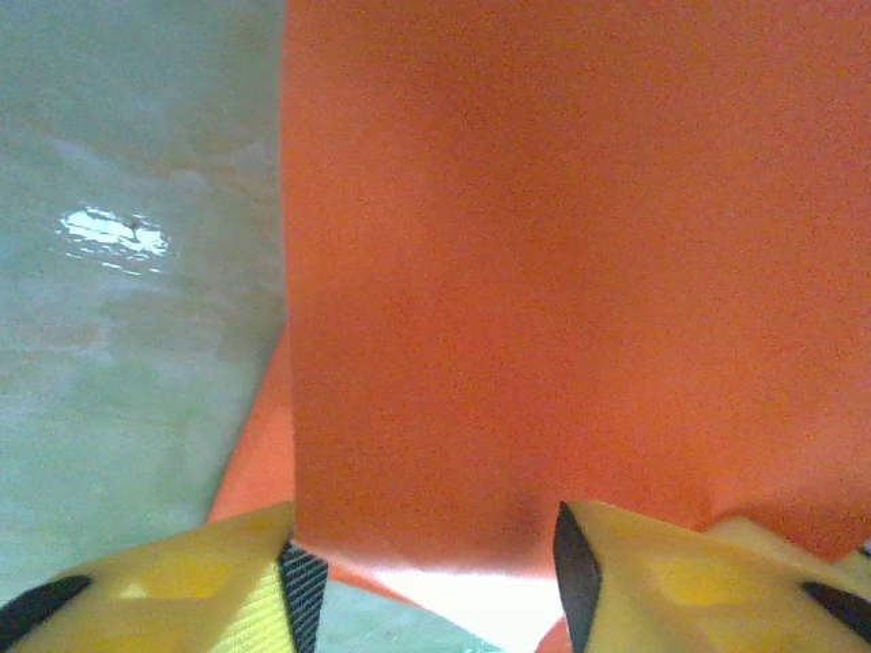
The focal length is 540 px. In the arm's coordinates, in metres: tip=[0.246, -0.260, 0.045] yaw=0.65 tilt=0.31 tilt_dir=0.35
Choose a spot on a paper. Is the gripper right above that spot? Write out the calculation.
Paper: at (545, 272)
Going straight down, the gripper lands at: (417, 426)
Gap right in the picture ≈ 0.029 m
Gap up in the picture ≈ 0.027 m
Picture right, in the arm's axes = (cos(yaw), sin(yaw)) = (cos(0.65), sin(0.65)) = (0.796, 0.605)
Picture up, in the arm's axes = (-sin(yaw), cos(yaw)) = (-0.605, 0.796)
Move = gap right * picture right + gap up * picture up = 0.029 * (0.796, 0.605) + 0.027 * (-0.605, 0.796) = (0.007, 0.039) m
Target = tip + move = (0.246, -0.260) + (0.007, 0.039) = (0.253, -0.221) m
Length of the move = sqrt(0.007^2 + 0.039^2) = 0.040 m
Lined up (within 0.02 m)? 0.040 >= 0.02, so no
